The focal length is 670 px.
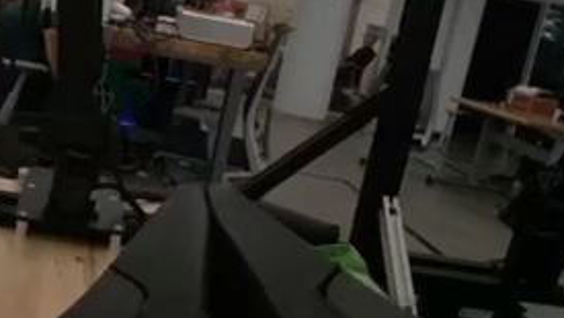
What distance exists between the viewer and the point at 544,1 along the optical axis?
523.3cm

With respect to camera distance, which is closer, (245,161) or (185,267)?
(185,267)

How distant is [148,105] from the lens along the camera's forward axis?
276.9cm

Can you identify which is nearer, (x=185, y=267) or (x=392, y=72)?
(x=185, y=267)

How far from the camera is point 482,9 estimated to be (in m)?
5.145

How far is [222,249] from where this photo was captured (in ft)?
0.285

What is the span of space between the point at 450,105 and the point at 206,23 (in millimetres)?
3223

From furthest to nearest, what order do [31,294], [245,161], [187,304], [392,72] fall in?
1. [245,161]
2. [392,72]
3. [31,294]
4. [187,304]

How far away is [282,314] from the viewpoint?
0.222ft

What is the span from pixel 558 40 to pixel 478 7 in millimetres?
632

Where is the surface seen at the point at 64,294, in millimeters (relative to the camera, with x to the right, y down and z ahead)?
(-201, 127, 601)

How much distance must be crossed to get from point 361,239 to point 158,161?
6.041 ft

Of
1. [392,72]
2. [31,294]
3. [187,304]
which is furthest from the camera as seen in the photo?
[392,72]

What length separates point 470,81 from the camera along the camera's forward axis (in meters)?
5.208

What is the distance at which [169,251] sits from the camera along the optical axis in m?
0.079

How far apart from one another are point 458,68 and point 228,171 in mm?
3056

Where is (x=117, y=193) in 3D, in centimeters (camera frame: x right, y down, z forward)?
(-20.4, 4.4, 81.1)

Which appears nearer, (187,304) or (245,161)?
(187,304)

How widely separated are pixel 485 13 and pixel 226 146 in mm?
3308

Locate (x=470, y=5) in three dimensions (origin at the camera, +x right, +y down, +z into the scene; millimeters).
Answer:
(1350, -1133, 5118)

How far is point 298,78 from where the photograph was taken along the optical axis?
509.3 centimetres

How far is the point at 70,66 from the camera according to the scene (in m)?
0.666

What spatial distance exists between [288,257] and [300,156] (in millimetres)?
702
